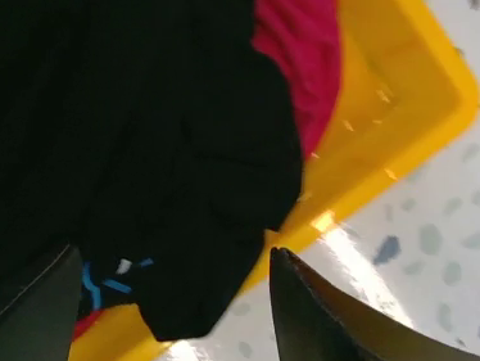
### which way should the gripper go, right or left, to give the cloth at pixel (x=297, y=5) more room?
Left.

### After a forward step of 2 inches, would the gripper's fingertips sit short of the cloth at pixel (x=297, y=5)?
Yes.

